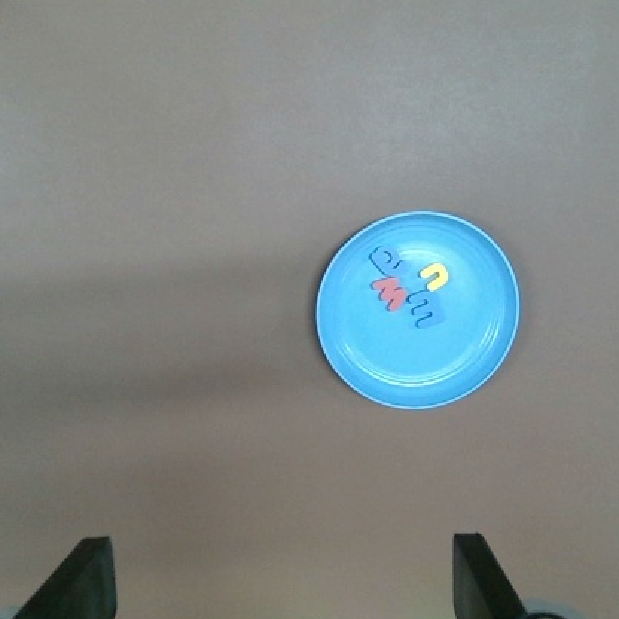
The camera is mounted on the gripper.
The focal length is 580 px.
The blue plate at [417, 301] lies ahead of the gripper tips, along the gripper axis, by 41.7cm.
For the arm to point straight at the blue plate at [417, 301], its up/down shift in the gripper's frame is 4.5cm up.
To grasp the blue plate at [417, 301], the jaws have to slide right.
